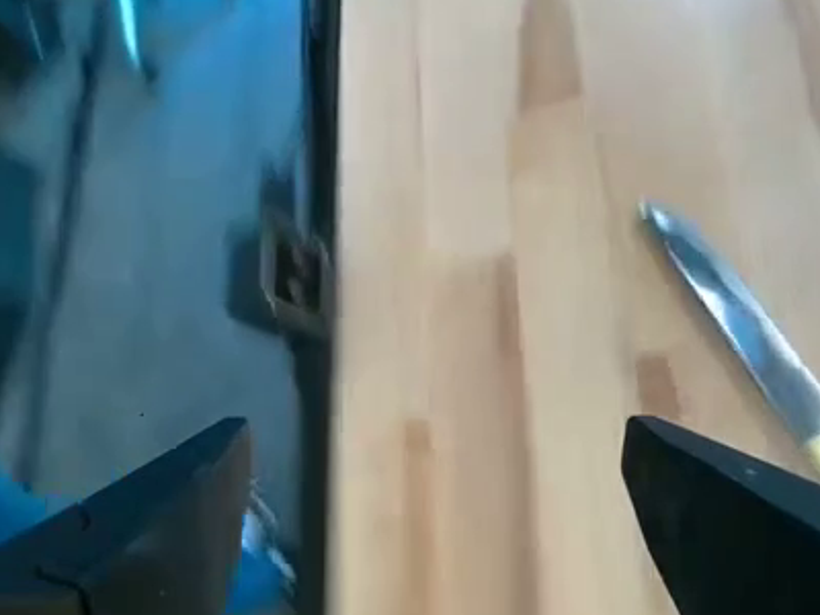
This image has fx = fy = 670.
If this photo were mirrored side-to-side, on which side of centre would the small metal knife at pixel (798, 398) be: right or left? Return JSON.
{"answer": "left"}
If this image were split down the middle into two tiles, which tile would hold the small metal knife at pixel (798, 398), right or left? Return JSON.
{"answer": "right"}
